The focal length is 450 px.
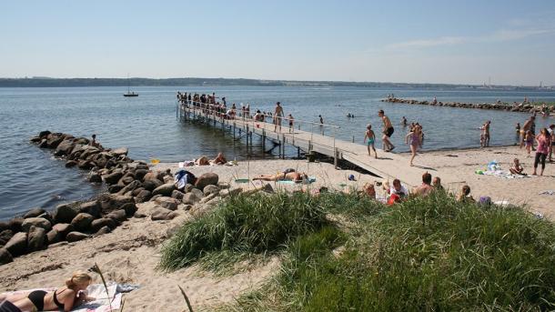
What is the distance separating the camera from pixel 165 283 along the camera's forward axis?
6594 millimetres

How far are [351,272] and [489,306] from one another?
1380 mm

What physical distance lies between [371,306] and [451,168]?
13.6m

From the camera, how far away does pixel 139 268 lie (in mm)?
7422

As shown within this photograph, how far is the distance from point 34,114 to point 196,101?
29.6 m

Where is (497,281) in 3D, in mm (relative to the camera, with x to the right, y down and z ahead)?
(2165, 1237, 4441)

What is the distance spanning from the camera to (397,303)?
4.21 m

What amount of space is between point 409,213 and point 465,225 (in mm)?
854

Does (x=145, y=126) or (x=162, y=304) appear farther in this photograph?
(x=145, y=126)

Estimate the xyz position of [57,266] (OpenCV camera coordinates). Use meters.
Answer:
(-4.06, 2.05, 8.32)

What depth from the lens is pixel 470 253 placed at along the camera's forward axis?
16.2 feet

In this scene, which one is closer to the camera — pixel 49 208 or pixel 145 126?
pixel 49 208

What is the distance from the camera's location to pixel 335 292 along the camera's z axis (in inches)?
176

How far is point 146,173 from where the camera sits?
627 inches

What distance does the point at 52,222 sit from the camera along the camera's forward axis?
1102 cm

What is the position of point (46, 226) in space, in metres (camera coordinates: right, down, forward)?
(-5.37, 1.63, 10.49)

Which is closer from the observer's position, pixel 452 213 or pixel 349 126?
pixel 452 213

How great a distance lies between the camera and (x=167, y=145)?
2811 centimetres

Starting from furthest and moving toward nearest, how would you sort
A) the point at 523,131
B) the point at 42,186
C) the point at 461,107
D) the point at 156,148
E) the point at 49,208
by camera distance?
the point at 461,107
the point at 156,148
the point at 523,131
the point at 42,186
the point at 49,208

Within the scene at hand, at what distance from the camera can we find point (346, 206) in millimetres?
7762

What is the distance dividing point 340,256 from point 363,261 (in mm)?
428

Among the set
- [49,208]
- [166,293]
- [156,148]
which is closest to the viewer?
[166,293]

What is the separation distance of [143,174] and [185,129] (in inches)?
818
